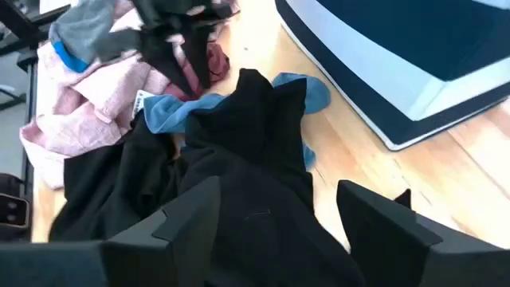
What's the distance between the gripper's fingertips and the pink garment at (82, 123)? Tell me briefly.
0.374 m from the fingertips.

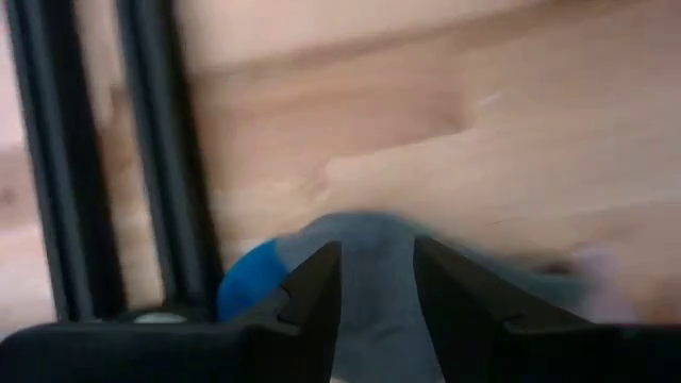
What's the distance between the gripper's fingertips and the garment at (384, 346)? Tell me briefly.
0.073 m from the fingertips.

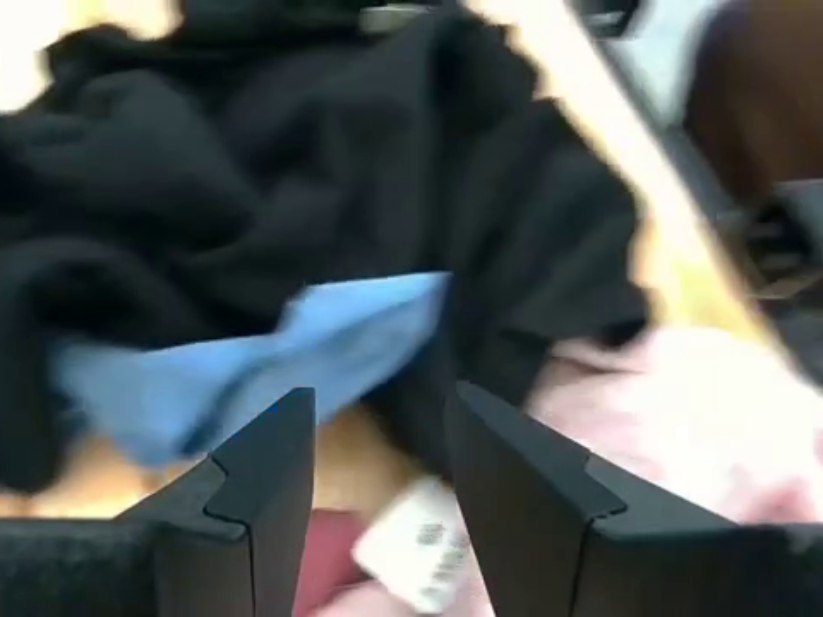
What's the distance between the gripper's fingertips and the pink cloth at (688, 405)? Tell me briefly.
0.162 m from the fingertips.

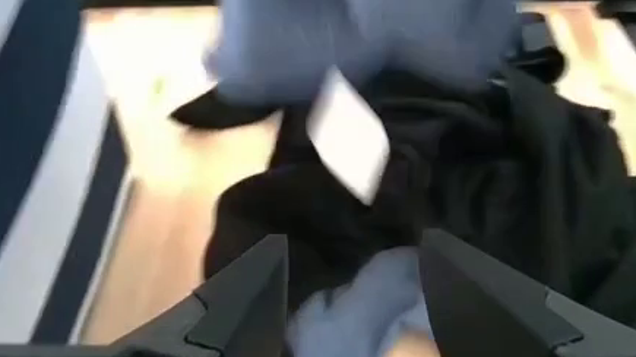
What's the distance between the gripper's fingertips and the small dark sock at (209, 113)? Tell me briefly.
0.386 m from the fingertips.

